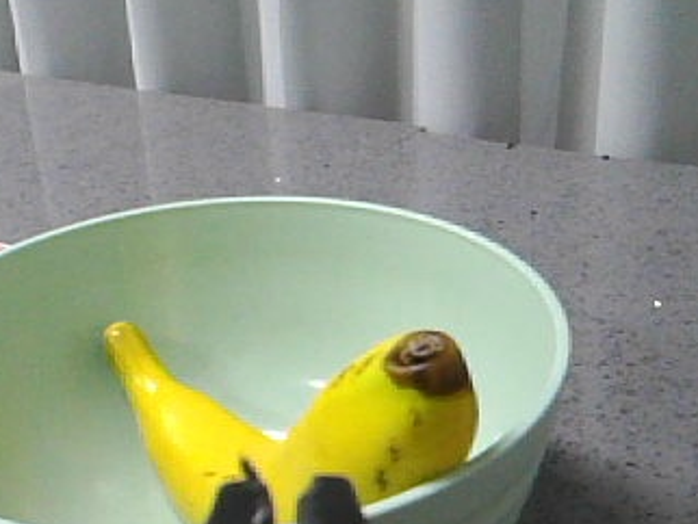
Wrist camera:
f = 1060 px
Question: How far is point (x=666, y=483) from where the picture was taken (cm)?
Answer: 38.5 cm

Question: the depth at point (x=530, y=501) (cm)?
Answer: 37.8 cm

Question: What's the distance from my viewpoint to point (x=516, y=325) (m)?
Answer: 0.321 m

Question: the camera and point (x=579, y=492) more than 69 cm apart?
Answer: no

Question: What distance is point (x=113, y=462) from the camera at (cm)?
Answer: 36.9 cm

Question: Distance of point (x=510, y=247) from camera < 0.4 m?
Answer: no

